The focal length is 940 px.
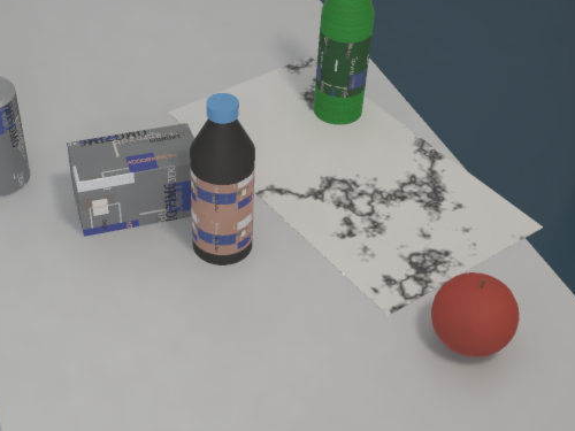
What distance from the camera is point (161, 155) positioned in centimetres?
96.6

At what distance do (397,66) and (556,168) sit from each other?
0.602 metres

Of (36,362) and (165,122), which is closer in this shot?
(36,362)

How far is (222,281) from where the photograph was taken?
0.942m

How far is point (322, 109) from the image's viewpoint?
113.6 cm

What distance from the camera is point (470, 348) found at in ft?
2.790

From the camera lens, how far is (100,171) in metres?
0.942

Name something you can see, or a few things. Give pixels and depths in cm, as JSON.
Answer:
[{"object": "bottle", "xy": [345, 36], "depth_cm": 105.8}, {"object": "box", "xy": [131, 178], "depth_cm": 94.7}]

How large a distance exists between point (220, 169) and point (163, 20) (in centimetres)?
50.3

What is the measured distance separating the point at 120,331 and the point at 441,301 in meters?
0.302

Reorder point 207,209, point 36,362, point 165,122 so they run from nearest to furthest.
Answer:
1. point 36,362
2. point 207,209
3. point 165,122

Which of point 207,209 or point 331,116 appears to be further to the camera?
point 331,116

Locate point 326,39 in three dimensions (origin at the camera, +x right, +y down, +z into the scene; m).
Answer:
(0.044, -0.200, 1.074)

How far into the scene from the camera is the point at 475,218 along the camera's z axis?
102.8 centimetres

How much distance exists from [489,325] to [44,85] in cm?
65.0

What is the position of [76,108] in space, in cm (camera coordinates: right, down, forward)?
(-26.0, -13.2, 114.5)

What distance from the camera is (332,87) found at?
1.108 meters

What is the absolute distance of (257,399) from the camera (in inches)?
32.94
